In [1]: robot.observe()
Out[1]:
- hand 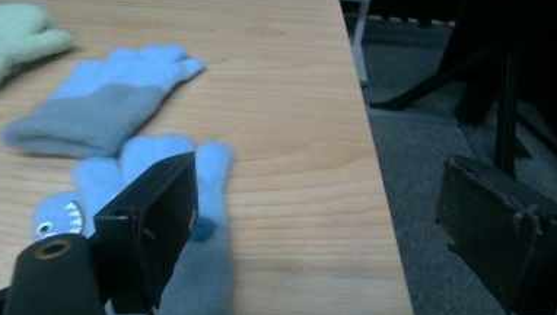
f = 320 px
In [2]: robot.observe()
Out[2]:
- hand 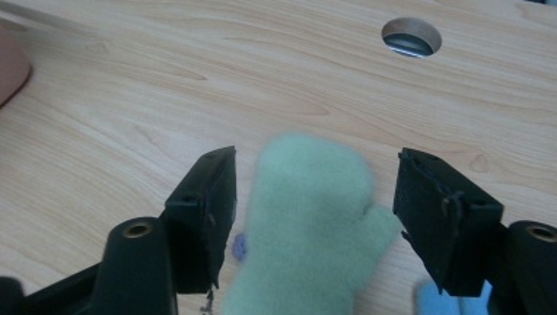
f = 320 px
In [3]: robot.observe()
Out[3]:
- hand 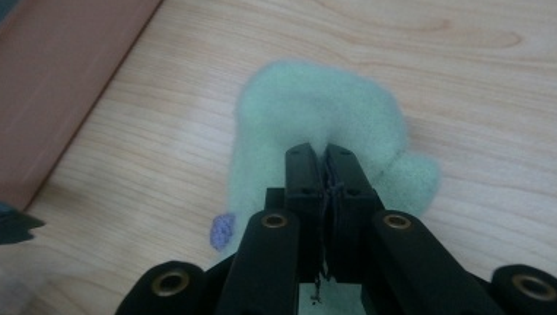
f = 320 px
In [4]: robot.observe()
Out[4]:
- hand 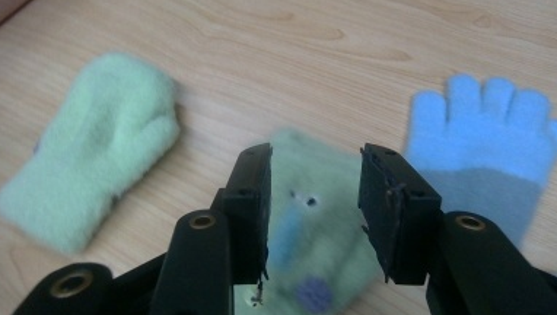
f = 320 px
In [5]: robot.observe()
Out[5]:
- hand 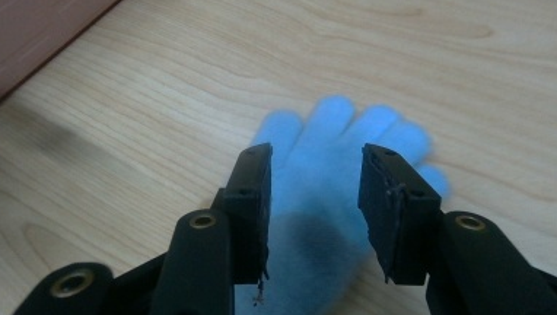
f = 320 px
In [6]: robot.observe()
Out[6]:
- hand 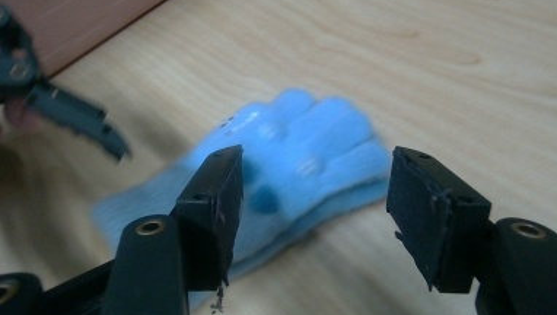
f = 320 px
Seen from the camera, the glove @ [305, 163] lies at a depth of 15.8 cm.
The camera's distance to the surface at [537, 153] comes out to 15.3 cm.
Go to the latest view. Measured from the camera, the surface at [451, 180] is 7.8 cm away.
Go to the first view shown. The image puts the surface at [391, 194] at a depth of 95.1 cm.
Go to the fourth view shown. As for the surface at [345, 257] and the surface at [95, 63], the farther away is the surface at [95, 63].
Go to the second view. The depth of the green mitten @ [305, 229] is 16.5 cm.
